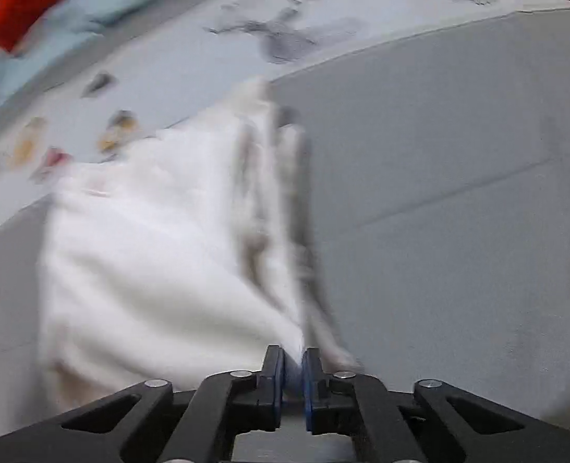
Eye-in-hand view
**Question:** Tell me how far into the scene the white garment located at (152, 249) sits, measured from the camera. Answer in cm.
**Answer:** 21.8 cm

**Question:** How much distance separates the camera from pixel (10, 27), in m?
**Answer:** 0.720 m

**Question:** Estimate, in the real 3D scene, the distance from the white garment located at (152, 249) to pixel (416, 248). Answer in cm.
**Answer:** 17.3 cm

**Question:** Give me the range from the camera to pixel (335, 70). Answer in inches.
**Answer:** 15.2 in

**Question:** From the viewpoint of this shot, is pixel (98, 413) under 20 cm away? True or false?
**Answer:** True

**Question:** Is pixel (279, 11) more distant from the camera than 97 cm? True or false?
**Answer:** False

